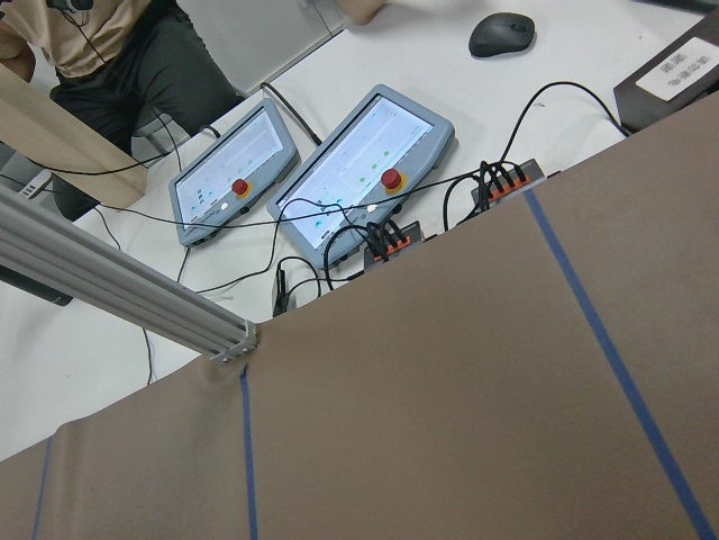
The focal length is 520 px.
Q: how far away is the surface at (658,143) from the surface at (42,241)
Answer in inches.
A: About 22.8 inches
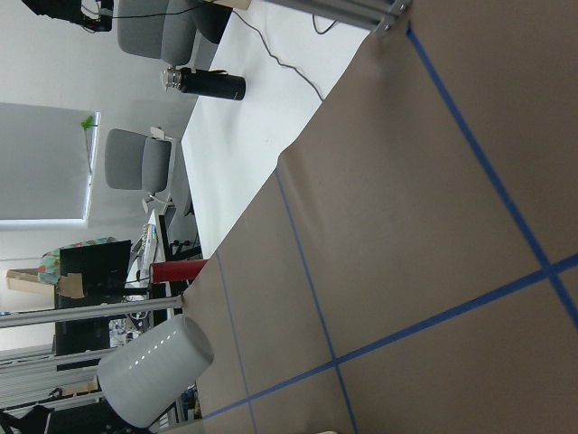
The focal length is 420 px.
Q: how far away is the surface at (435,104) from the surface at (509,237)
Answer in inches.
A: About 7.3 inches
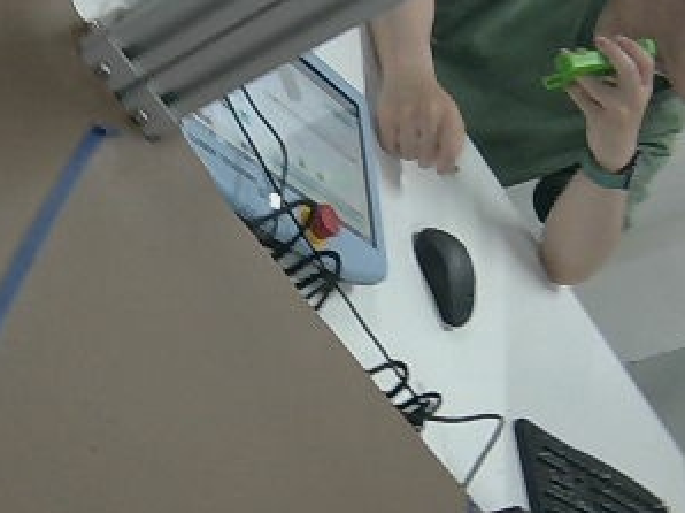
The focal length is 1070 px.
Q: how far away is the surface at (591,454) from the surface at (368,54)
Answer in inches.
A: About 22.6 inches
